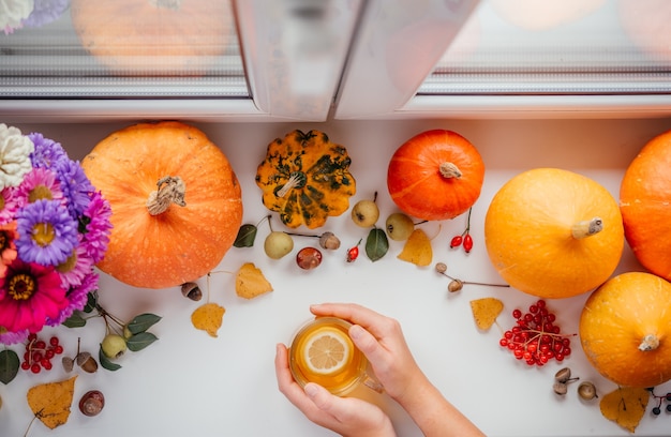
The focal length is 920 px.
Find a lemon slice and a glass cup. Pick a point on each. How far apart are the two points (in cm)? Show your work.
Lemon slice: at (327, 350), depth ≈ 112.4 cm
Glass cup: at (329, 357), depth ≈ 112.3 cm
Difference across the image ≈ 0.8 cm
Depth difference = 112.4 - 112.3 = 0.1 cm
Total distance = √(difference across the image² + depth difference²) = √(0.8² + 0.1²) = 0.8 cm
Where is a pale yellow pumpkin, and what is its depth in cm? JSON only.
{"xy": [553, 232], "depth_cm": 107.1}
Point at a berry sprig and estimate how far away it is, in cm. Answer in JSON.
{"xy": [536, 336], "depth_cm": 119.6}
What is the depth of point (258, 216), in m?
1.17
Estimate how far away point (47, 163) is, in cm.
89.5
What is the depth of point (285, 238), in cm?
115.4
